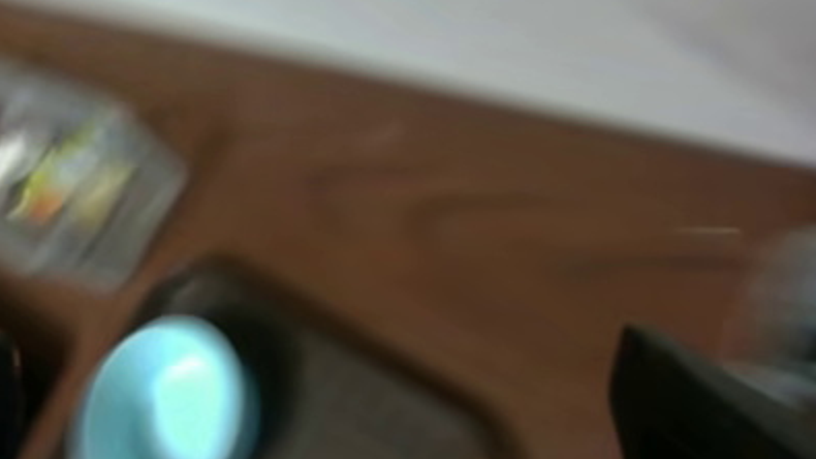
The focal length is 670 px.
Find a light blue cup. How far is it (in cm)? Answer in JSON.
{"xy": [164, 435], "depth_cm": 47.4}
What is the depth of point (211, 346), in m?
0.459
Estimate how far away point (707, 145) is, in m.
0.409
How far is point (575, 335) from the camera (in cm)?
39.4
